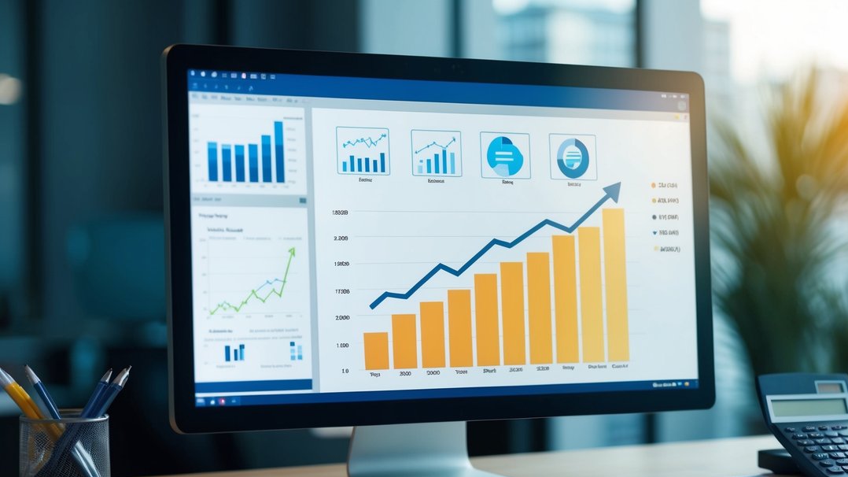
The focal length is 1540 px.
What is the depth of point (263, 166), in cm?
130.7
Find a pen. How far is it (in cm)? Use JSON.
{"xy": [64, 439], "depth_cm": 127.2}
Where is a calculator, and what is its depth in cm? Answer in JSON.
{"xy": [824, 430], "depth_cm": 146.4}
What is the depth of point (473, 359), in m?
1.370
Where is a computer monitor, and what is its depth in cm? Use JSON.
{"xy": [432, 251], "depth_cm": 135.6}
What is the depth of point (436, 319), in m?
1.355
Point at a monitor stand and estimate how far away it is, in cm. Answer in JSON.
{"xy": [427, 468], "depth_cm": 142.2}
